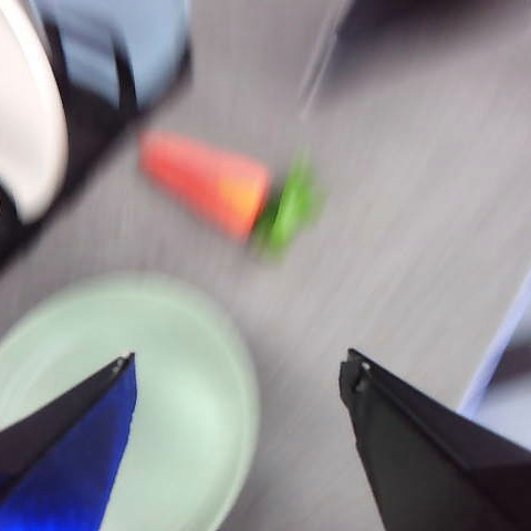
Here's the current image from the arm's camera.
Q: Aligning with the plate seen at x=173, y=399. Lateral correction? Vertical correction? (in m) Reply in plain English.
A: Translate 0.048 metres left and 0.142 metres down.
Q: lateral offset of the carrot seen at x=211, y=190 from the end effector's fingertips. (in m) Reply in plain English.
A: 0.024 metres left, more or less.
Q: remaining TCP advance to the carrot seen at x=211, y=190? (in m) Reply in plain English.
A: That'd be 0.299 metres.
